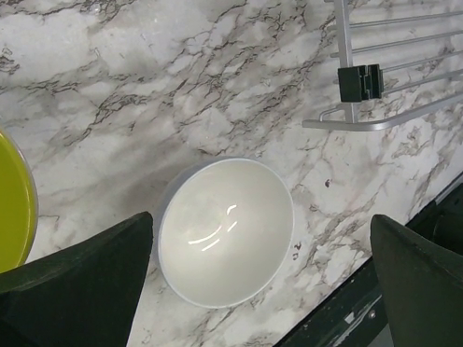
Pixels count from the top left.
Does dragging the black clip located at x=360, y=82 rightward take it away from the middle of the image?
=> yes
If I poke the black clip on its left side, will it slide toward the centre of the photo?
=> no
